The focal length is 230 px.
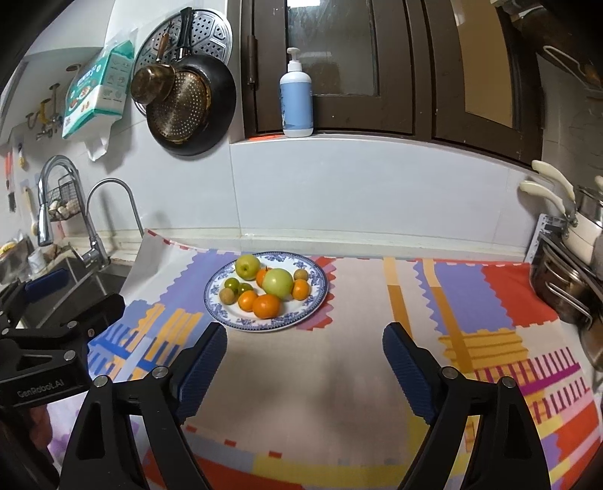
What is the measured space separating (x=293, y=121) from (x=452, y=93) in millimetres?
353

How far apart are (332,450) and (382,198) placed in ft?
1.357

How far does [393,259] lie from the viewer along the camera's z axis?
458 mm

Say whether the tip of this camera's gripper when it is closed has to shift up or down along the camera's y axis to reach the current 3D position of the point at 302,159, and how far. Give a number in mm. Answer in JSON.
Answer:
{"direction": "up", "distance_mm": 222}

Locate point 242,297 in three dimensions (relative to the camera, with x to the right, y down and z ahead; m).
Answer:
(-0.098, 0.060, 0.352)

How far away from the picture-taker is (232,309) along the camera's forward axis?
14.31 inches

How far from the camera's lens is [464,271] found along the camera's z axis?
41.5 centimetres

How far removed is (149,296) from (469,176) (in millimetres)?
691

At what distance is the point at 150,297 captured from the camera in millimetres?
392

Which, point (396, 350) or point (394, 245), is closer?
point (396, 350)

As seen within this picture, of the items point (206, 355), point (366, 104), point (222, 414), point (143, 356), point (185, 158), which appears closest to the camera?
point (206, 355)

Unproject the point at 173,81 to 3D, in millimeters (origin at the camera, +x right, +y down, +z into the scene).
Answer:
(-251, -339, 289)

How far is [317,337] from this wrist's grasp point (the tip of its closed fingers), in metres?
0.202

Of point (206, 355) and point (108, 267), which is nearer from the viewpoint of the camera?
point (206, 355)

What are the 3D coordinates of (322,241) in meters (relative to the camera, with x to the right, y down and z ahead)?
(0.035, -0.037, 0.475)

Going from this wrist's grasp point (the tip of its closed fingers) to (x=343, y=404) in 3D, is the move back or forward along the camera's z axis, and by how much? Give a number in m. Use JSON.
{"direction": "forward", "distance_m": 0.096}

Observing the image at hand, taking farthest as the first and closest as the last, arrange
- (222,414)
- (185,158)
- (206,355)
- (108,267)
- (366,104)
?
(108,267), (185,158), (366,104), (222,414), (206,355)

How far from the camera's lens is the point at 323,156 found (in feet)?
1.300

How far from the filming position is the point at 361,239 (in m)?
0.466

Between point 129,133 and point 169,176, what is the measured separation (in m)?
0.186

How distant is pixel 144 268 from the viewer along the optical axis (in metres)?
0.443

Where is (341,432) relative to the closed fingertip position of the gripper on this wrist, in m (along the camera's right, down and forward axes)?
(0.037, 0.147, 0.065)

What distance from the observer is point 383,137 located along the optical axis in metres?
0.396

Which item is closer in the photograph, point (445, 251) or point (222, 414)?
point (222, 414)

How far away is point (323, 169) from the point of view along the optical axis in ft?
1.344

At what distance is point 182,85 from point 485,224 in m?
0.688

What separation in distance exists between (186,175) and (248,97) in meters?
0.223
